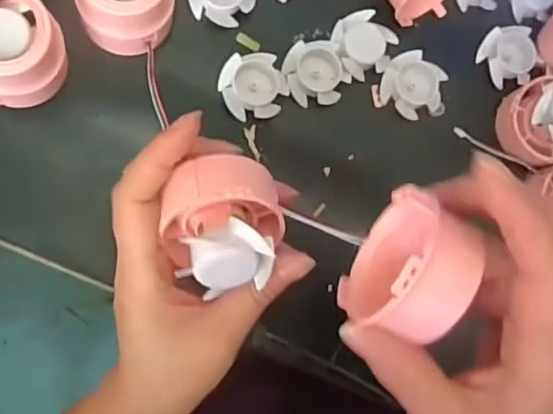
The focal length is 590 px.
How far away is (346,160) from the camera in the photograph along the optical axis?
0.369m

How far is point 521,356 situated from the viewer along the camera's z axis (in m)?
0.206

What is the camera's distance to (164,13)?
0.327m

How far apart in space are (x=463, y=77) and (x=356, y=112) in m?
0.075

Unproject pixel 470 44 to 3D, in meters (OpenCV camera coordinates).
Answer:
(0.127, -0.107, 0.393)

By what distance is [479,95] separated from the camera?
15.35 inches

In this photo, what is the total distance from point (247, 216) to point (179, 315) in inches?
2.04

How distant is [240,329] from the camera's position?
258 mm

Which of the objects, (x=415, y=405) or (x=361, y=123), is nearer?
(x=415, y=405)

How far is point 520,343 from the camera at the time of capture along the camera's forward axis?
8.08 inches

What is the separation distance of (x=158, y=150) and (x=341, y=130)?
16.5 cm

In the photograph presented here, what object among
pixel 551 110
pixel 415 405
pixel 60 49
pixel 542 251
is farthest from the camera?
pixel 551 110

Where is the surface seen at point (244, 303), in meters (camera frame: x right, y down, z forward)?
(-0.015, 0.042, 0.258)

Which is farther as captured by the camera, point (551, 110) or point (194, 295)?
point (551, 110)

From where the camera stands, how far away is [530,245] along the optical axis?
190 millimetres

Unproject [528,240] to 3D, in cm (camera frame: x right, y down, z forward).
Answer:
(8.0, 1.1, 19.0)

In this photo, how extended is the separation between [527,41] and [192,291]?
0.285m

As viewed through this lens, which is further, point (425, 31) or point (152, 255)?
point (425, 31)

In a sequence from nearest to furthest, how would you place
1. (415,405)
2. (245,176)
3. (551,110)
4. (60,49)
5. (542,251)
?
(542,251) → (415,405) → (245,176) → (60,49) → (551,110)

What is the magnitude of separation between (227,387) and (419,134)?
0.734ft

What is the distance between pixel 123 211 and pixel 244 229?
5.0 centimetres

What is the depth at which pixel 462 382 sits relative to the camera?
0.745 feet

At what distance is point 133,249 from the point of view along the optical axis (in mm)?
242
